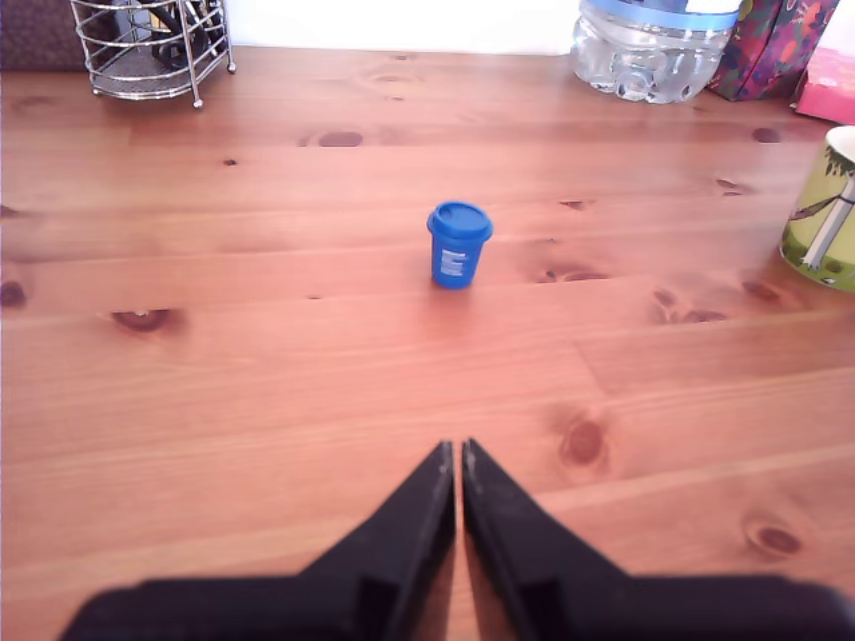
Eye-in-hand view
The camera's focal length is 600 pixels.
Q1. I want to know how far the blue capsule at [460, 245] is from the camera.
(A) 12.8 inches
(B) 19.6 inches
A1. (A)

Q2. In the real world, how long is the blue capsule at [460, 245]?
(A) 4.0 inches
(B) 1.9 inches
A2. (B)

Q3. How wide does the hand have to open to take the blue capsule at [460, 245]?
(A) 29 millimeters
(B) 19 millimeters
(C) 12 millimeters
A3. (A)

